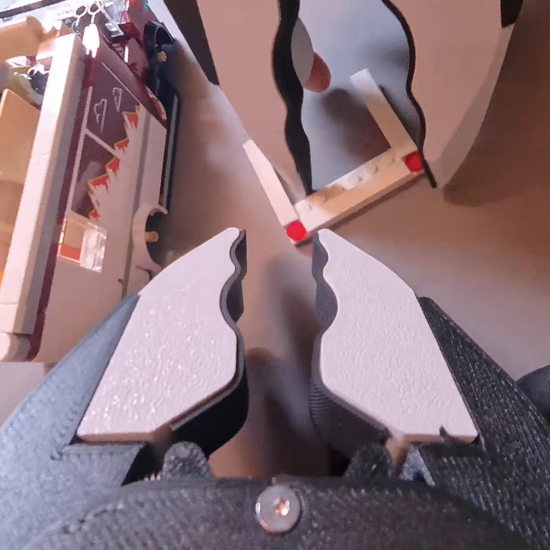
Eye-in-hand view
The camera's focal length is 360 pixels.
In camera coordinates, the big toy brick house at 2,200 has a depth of 5.9 in.
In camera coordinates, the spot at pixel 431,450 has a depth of 2.4 in.
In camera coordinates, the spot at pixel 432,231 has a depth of 5.6 in.
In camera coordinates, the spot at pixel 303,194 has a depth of 6.2 in.
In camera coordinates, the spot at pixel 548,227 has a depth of 5.2 in.
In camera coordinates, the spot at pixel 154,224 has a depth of 7.2 in.
